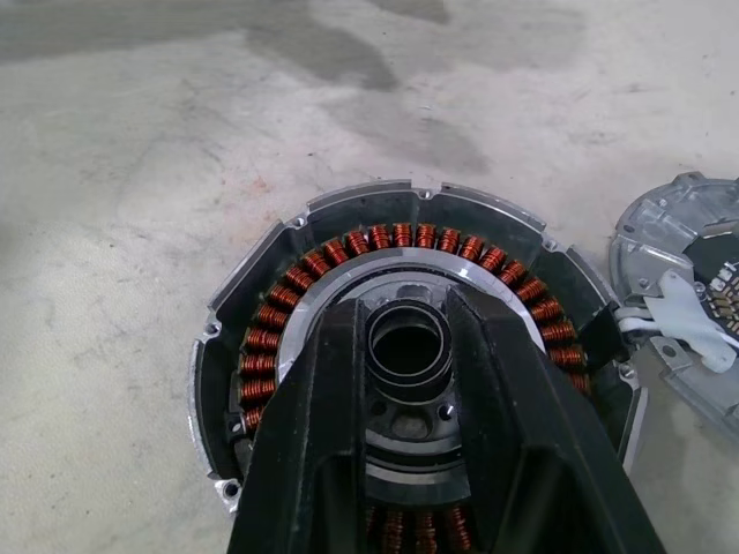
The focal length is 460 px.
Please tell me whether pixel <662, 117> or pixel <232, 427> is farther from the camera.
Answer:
Pixel <662, 117>
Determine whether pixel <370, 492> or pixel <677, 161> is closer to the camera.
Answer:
Pixel <370, 492>
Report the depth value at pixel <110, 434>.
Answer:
Around 10.2 centimeters
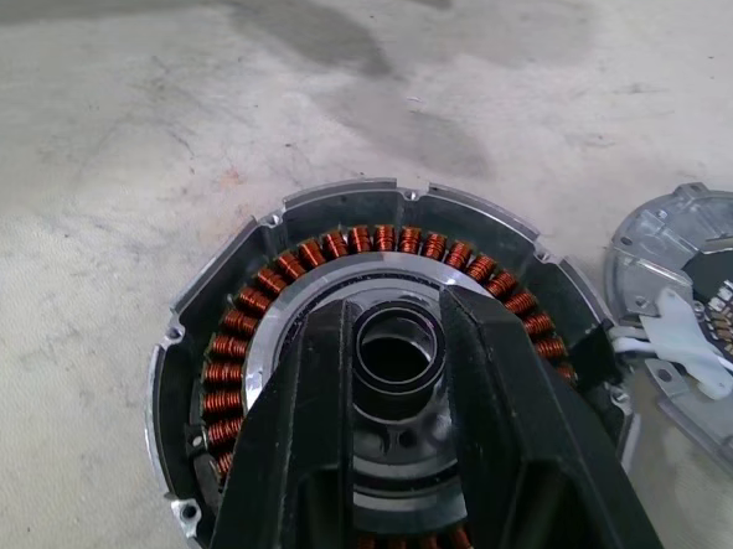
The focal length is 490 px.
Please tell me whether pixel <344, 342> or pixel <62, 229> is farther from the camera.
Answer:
Pixel <62, 229>
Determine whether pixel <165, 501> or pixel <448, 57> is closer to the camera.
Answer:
Pixel <165, 501>
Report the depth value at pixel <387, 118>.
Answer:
Around 16.0 centimeters
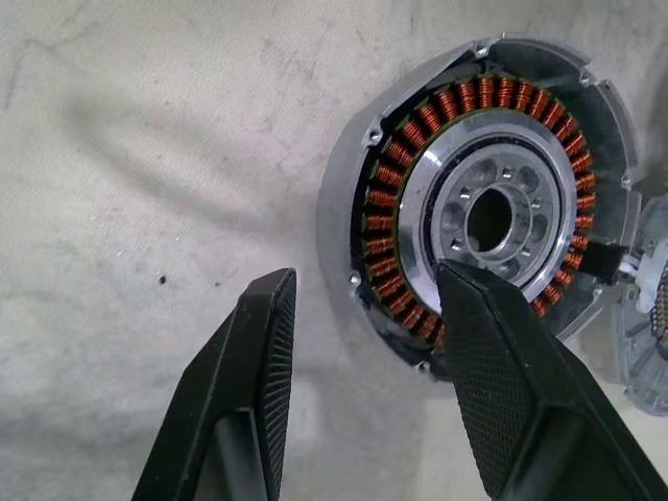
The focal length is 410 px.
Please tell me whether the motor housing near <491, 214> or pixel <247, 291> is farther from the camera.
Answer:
The motor housing near <491, 214>
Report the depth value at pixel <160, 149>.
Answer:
Around 9.6 centimeters
